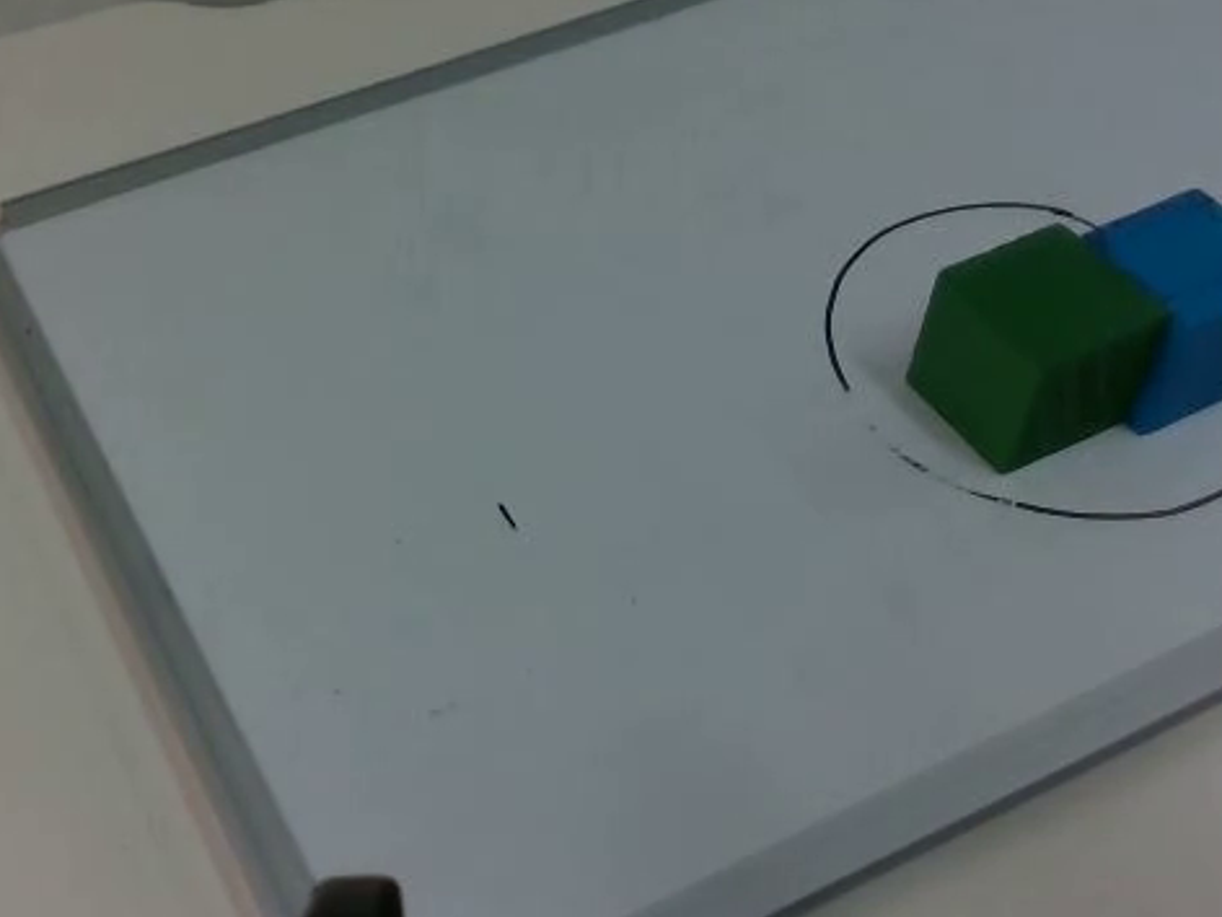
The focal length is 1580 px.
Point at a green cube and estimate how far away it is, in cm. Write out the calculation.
Position in the image: (1039, 335)
Edge pixels: (946, 273), (1119, 421)
Size in the image = sqrt((1119 - 946)**2 + (421 - 273)**2) = 228 px
Actual size ~ 7.5 cm
Distance = focal length * actual size / size in the image = 1580 * 7.5 / 228 = 52.0 cm
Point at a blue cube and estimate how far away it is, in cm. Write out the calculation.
Position in the image: (1184, 249)
Edge pixels: (1167, 201), (1210, 404)
Size in the image = sqrt((1210 - 1167)**2 + (404 - 201)**2) = 208 px
Actual size ~ 6.7 cm
Distance = focal length * actual size / size in the image = 1580 * 6.7 / 208 = 50.9 cm
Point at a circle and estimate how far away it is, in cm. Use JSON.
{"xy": [1096, 470], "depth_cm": 51.0}
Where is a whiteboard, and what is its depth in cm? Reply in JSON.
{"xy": [568, 615], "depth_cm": 48.2}
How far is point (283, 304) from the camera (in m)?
0.58
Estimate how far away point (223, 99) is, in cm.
67.7
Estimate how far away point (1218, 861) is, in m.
0.42
